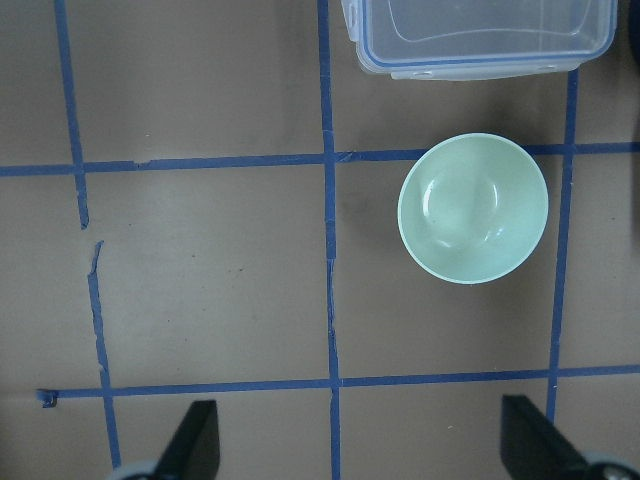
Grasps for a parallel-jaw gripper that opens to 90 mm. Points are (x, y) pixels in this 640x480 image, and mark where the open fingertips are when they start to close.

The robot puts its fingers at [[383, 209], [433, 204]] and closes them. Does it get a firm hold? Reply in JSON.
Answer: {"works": true}

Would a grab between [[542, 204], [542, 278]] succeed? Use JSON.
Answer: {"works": false, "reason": "finger_hits_object"}

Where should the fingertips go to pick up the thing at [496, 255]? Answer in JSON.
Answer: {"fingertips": [[433, 280], [436, 205]]}

